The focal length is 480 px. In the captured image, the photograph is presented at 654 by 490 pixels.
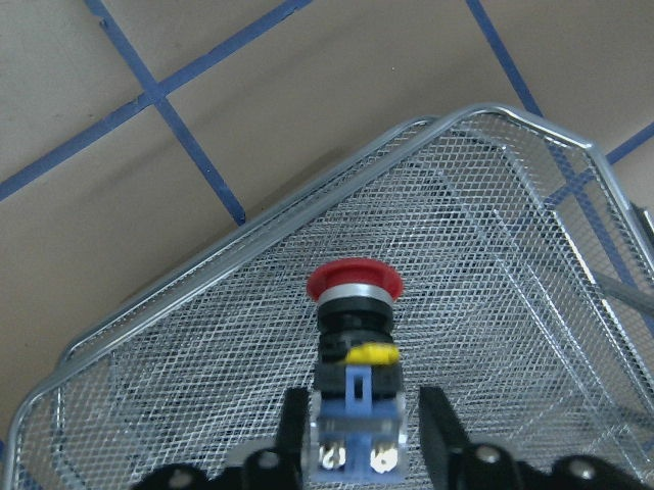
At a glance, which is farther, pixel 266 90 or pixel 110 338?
pixel 266 90

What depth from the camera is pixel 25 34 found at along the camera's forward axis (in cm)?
32.1

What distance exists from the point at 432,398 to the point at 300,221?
3.39 inches

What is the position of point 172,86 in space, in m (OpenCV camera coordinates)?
(-0.111, -0.113, 0.337)

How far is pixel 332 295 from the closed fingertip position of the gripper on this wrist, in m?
0.042

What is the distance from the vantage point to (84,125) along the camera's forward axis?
1.086 ft

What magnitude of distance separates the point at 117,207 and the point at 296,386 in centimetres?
18.1

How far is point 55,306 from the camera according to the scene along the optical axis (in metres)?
0.339

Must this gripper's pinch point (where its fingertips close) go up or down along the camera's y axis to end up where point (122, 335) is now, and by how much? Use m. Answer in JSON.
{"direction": "up", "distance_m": 0.021}

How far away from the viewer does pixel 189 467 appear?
0.108 metres

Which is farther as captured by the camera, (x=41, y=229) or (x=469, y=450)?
(x=41, y=229)

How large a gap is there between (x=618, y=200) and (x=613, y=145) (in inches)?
8.97

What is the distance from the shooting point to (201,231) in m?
0.349

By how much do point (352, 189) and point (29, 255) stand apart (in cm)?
26.1

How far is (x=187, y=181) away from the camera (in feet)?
1.129

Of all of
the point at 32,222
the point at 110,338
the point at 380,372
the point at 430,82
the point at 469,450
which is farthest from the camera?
the point at 430,82

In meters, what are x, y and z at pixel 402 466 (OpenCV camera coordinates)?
(0.021, 0.064, 0.138)

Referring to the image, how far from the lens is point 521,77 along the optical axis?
0.374 meters

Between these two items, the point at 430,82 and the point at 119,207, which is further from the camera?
the point at 430,82

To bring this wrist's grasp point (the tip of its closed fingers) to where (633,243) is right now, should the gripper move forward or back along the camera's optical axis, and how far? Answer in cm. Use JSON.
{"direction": "forward", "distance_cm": 5.2}

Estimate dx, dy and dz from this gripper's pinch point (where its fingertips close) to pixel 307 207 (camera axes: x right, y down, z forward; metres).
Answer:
(-0.021, -0.073, 0.035)

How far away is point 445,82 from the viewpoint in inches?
14.37

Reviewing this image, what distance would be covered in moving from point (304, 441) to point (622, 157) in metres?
0.385

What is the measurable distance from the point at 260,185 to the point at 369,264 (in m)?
0.195

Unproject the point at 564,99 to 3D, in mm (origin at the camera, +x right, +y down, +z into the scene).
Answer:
(189, -117, 380)

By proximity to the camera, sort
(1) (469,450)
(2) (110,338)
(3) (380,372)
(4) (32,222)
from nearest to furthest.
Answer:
(1) (469,450), (3) (380,372), (2) (110,338), (4) (32,222)

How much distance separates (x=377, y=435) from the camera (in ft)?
0.457
